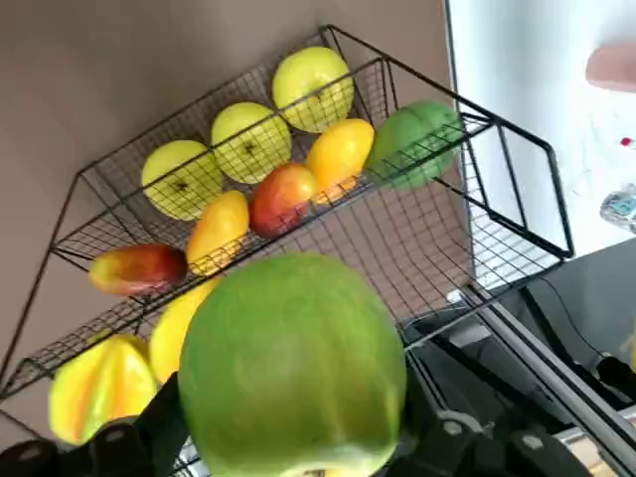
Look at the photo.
### How far is the surface at (515, 117) from me, looking through this camera? A rough figure will do.
69 cm

### Which is nearer in depth, the surface at (381, 262) or the surface at (57, 215)?
The surface at (57, 215)

### how far away is the surface at (108, 101) from the camera in this shot
A rough figure will do.
54 cm

### distance camera the surface at (416, 284)
A rough figure will do.
80 cm

### how much further back is the surface at (284, 79) compared to the surface at (263, 370)
A rough figure will do.
39 cm

### Kindly provide the distance between the surface at (57, 215) and the surface at (263, 370). A rough figure will do.
62 cm

### Length of the straight line joining the surface at (381, 262) and the surface at (416, 284)? A rough figure will do.
10 cm

### how far between the surface at (515, 117) and the surface at (108, 101)
A rough figure will do.
67 cm

